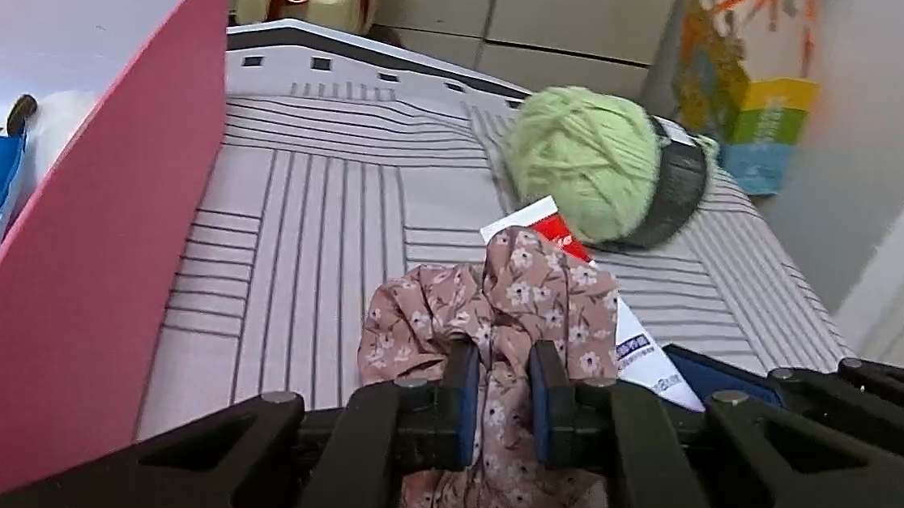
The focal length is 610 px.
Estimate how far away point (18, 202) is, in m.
0.164
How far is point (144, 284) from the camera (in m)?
0.183
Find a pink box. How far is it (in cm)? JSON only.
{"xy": [39, 380], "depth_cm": 9.7}
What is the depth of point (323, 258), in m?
0.279
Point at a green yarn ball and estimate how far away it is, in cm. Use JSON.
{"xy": [579, 146], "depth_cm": 29.4}
